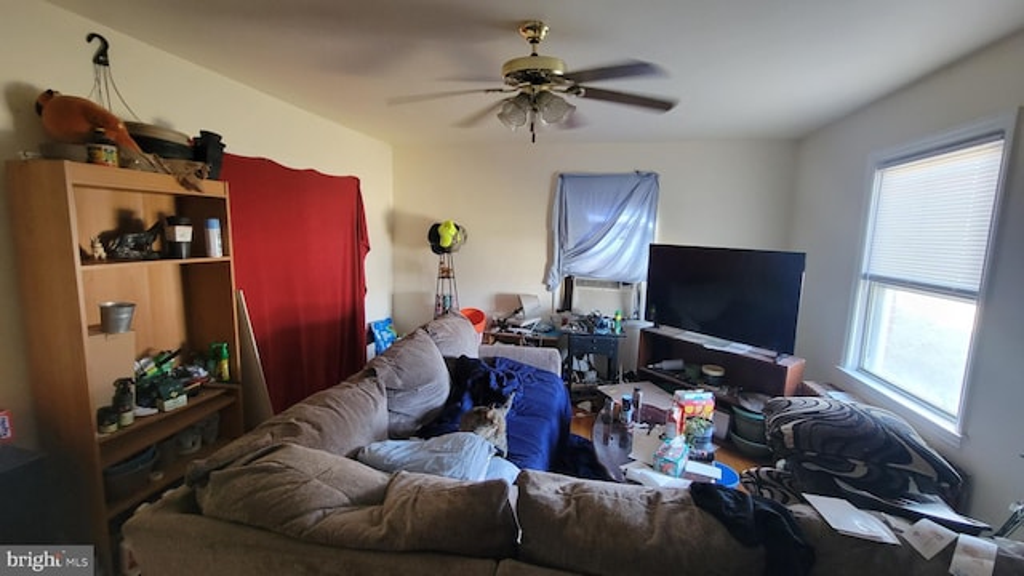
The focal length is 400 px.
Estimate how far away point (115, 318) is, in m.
1.62
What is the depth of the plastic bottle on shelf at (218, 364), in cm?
208.4
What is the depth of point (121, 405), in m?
1.60
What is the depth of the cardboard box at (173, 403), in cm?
177.5
